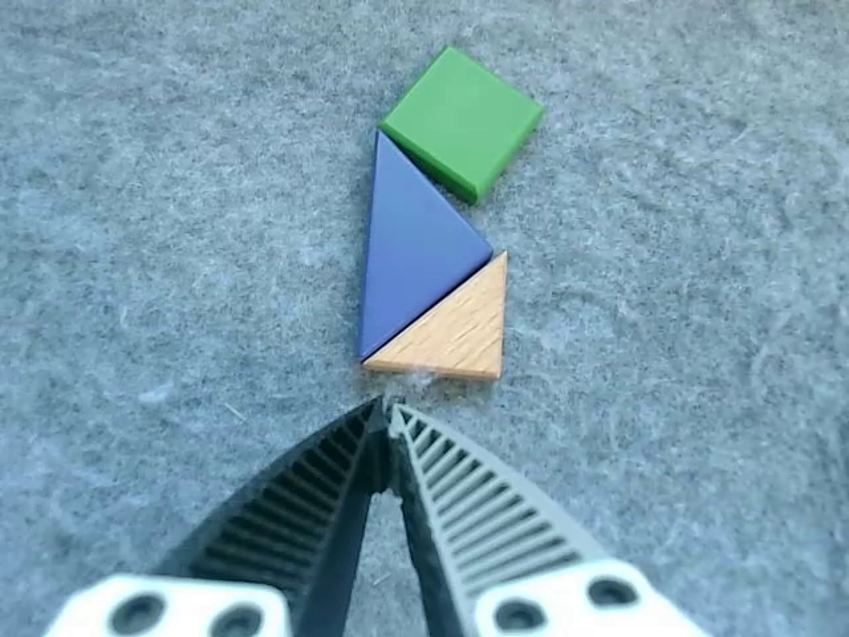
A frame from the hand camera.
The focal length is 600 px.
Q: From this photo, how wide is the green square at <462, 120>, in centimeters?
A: 3.4
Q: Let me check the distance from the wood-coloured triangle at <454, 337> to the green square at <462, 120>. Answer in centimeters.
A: 6.2
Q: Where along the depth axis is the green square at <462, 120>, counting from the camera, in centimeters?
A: 16.9
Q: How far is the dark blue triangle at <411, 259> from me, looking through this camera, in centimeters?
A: 15.4
